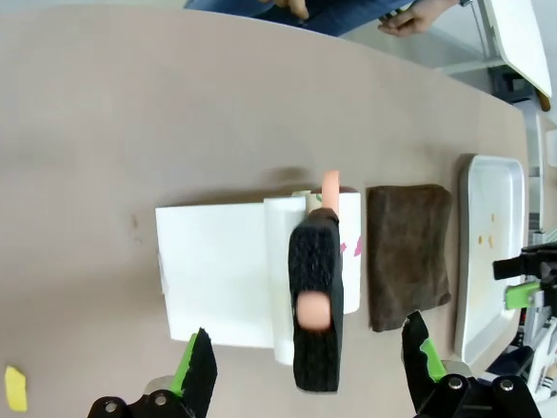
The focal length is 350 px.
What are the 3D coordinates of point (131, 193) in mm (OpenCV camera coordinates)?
(-104, -11, 232)

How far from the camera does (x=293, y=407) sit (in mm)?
319

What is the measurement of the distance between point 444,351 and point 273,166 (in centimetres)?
43.0

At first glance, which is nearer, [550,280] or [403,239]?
[550,280]

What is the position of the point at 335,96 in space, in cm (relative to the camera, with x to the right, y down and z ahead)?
(5.8, -11.4, 33.6)

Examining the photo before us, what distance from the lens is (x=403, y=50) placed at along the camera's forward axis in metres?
1.65

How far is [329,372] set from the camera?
0.474 feet

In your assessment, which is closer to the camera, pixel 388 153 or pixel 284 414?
pixel 284 414

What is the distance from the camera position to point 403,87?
0.40 meters

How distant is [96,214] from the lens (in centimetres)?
21.8

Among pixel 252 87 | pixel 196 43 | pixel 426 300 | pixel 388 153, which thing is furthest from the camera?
pixel 426 300

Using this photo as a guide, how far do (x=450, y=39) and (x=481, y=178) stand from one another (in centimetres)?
198.1

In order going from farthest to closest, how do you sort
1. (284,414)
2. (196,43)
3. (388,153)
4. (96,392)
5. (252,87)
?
(388,153) > (284,414) > (252,87) > (196,43) > (96,392)

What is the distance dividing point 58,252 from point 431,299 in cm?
43.3

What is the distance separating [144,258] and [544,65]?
4.685 feet

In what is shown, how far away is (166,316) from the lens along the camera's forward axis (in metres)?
0.25

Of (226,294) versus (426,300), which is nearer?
(226,294)

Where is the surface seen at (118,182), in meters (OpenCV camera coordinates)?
(-0.112, -0.019, 0.226)

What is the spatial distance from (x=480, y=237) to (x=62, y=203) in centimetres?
60.2

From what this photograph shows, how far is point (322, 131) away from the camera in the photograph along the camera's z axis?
0.33m

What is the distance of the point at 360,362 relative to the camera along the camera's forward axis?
372 mm

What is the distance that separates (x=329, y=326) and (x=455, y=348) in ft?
1.59

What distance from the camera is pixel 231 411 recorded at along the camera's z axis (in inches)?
10.98
